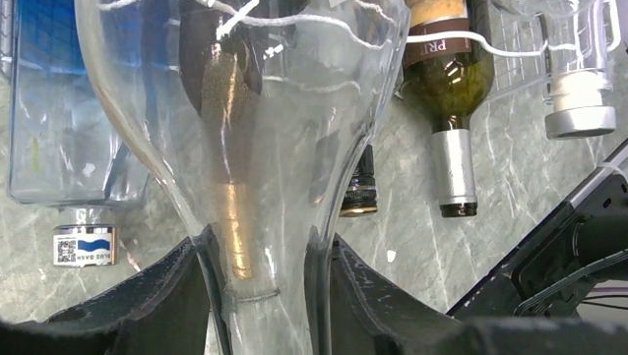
pixel column 460, row 245 range from camera ... 0.393 metres
pixel column 420, row 318 or pixel column 483, row 247 farther away ... Pixel column 483, row 247
measured depth of pixel column 392, row 237 ... 0.364 metres
pixel column 392, row 237 / pixel column 284, row 244 distance ... 0.249 metres
